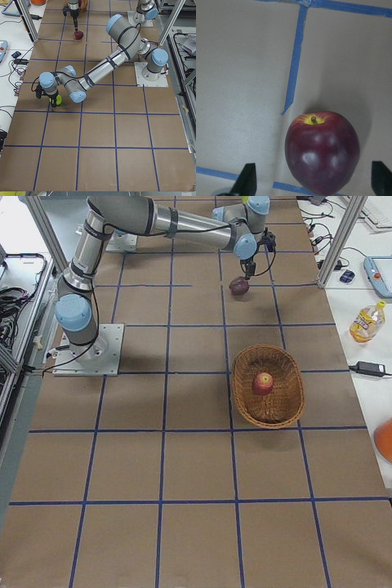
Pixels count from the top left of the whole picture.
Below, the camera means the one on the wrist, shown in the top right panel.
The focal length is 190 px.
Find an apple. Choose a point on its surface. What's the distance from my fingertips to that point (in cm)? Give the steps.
Where the fingertips would meet: at (312, 166), depth: about 16.0 cm
Apple: at (321, 151), depth: about 18.6 cm
Forward = object depth - fingertip depth = 18.6 - 16.0 = 2.6 cm
Right of the fingertips: about 1.1 cm
Down from the fingertips: about -0.5 cm
Distance = sqrt(forward^2 + right^2 + down^2) = sqrt(2.6^2 + 1.1^2 + (-0.5)^2) = 2.9 cm
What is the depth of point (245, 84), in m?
0.243
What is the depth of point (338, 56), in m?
0.227
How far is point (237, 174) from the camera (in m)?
0.263
